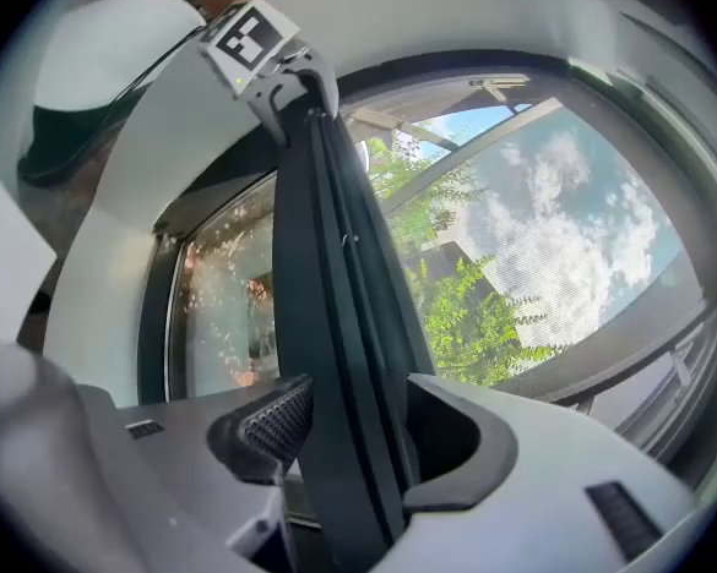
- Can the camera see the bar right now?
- Yes
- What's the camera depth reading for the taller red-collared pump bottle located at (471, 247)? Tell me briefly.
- This image doesn't seem to have a taller red-collared pump bottle in it.
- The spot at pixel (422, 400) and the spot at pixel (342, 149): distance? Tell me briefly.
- Around 11.4 inches, point to point.
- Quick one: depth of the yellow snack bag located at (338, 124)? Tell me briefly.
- I can't answer that: there isn't a yellow snack bag in the photo.
